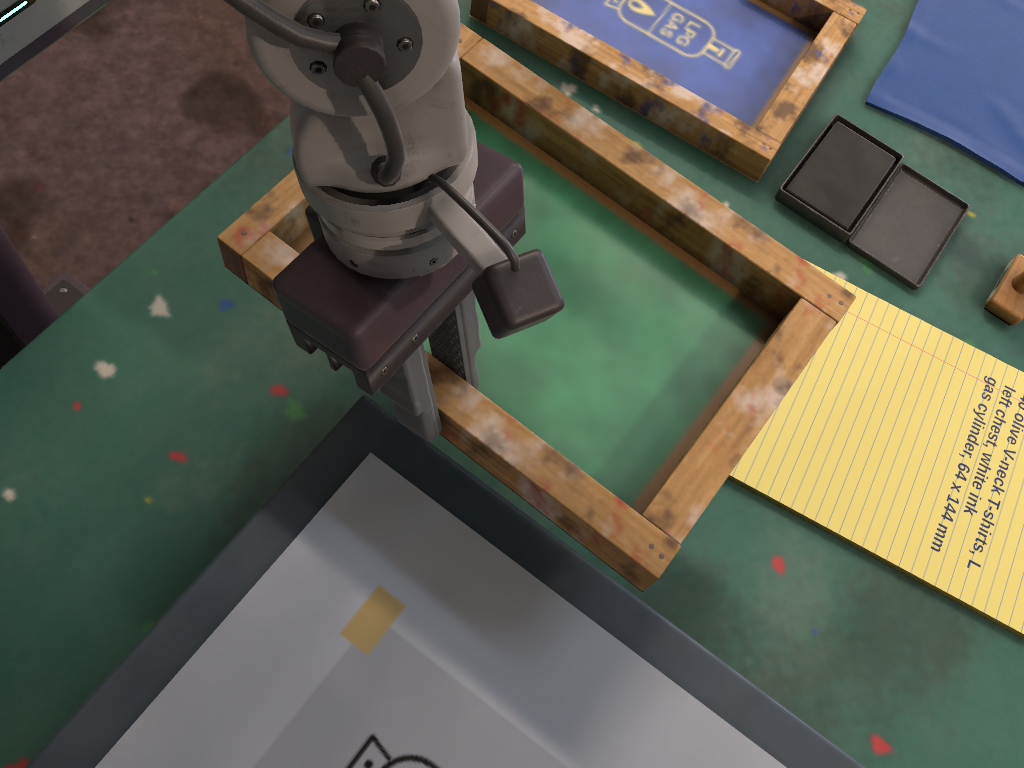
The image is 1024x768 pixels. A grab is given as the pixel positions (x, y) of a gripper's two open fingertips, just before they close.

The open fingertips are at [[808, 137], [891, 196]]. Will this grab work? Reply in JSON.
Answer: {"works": true}

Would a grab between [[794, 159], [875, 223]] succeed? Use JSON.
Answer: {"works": true}

